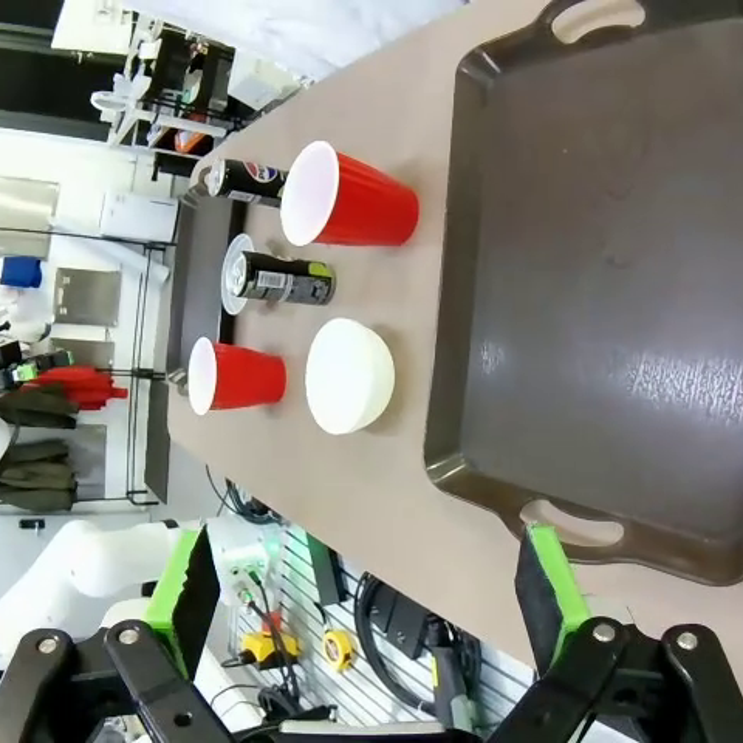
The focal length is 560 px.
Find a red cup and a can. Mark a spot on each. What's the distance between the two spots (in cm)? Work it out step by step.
Red cup: pixel (339, 202), depth ≈ 45.9 cm
Can: pixel (263, 277), depth ≈ 58.4 cm
Gap in the image plane ≈ 9.3 cm
Depth gap = 58.4 - 45.9 = 12.5 cm
Straight-line distance = √(gap in the image plane² + depth gap²) = √(9.3² + 12.5²) = 15.6 cm
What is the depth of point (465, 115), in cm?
44.3
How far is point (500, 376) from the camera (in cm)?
43.3
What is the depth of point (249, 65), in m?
2.38
